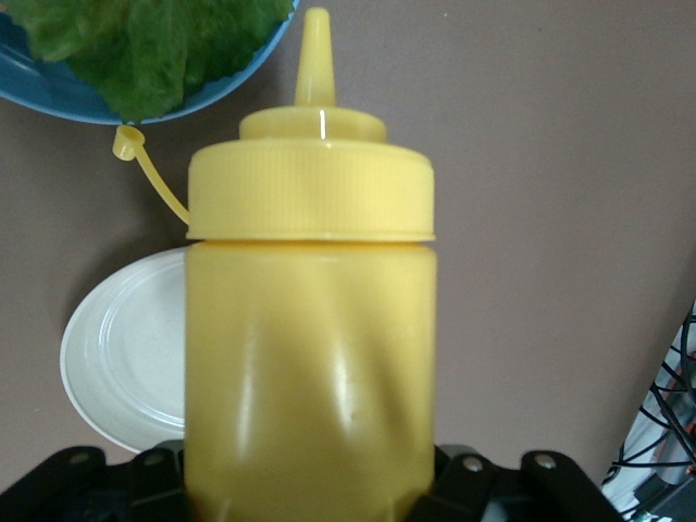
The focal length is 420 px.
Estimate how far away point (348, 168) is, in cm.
7.6
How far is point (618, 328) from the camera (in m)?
0.422
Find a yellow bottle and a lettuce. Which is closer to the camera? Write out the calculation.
Yellow bottle: pixel (310, 271), depth: about 7.5 cm
Lettuce: pixel (146, 53), depth: about 19.4 cm
Comparison: 7.5 < 19.4
Answer: yellow bottle
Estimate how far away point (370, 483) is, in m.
0.082
